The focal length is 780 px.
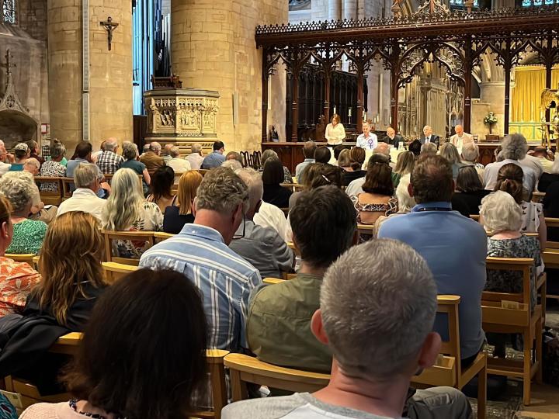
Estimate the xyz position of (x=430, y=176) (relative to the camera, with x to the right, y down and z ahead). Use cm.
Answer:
(71, -16, 371)

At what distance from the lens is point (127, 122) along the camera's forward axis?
14.1 m

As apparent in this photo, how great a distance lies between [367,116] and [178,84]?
859 centimetres

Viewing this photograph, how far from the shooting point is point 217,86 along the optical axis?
1675 centimetres

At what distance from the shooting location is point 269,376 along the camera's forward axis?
2.18 m

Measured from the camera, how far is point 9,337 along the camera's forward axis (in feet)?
8.26

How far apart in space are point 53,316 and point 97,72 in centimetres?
1137

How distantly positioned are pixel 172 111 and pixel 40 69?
5.21m

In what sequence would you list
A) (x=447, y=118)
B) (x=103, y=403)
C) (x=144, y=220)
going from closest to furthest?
1. (x=103, y=403)
2. (x=144, y=220)
3. (x=447, y=118)

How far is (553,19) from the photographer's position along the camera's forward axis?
1563cm

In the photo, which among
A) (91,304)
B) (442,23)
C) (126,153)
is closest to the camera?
(91,304)

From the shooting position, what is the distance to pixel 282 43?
1787 cm

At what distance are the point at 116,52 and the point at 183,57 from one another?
3580mm

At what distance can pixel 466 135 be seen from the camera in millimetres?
13054

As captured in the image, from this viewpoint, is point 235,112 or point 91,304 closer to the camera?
point 91,304

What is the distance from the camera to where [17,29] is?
58.8 feet

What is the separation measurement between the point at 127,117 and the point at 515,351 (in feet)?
33.0

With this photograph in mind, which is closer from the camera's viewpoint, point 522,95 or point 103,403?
point 103,403

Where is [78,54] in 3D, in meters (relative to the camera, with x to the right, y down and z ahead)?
(-3.45, -2.66, 13.32)

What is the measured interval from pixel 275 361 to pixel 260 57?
16.2m

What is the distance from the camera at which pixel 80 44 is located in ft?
43.6

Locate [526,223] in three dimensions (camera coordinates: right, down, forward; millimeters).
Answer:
(1806, 100, 5793)

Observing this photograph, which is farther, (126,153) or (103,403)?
(126,153)
